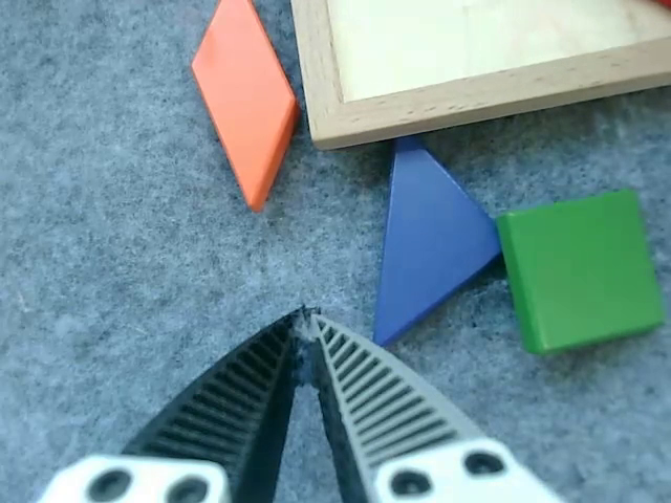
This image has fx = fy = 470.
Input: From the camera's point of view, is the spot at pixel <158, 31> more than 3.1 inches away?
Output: yes
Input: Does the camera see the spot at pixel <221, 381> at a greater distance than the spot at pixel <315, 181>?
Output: no
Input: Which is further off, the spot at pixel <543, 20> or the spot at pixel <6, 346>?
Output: the spot at pixel <6, 346>
